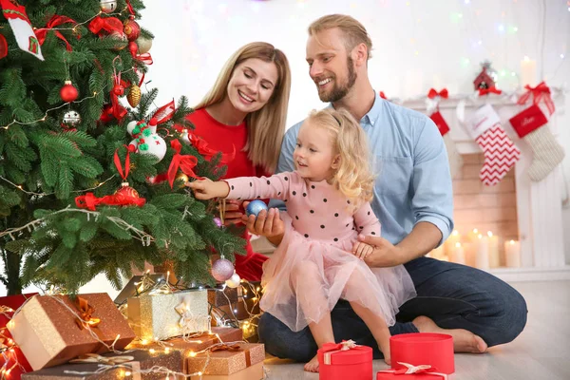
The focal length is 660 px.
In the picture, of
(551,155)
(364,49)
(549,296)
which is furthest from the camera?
(551,155)

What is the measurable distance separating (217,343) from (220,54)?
3335 mm

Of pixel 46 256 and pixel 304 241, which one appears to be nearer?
pixel 46 256

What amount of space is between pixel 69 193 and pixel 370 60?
3.54m

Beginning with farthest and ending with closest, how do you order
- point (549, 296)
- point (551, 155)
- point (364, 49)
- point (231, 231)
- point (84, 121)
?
point (551, 155)
point (549, 296)
point (364, 49)
point (231, 231)
point (84, 121)

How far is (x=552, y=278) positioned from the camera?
4.24m

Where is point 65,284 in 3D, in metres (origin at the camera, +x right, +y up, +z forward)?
(-0.54, -0.23, 1.63)

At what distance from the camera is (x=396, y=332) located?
81.0 inches

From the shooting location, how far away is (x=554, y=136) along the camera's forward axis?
4.30m

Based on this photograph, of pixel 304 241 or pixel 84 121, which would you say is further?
pixel 304 241

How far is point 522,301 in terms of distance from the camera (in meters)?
2.08

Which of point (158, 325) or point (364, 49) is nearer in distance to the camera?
point (158, 325)

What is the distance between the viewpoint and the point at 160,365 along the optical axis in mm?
1526

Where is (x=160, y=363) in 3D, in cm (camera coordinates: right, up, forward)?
(-29, -40, 153)

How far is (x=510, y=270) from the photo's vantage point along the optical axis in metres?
4.27

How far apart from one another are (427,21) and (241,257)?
289 cm

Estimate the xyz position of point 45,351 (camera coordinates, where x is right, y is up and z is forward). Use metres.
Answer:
(-0.53, -0.35, 1.45)

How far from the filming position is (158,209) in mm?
1566

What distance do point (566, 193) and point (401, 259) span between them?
2867 mm

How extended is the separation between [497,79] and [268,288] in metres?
3.29

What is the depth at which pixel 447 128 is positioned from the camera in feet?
14.4

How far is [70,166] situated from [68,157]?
22mm

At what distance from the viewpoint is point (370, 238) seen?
203cm
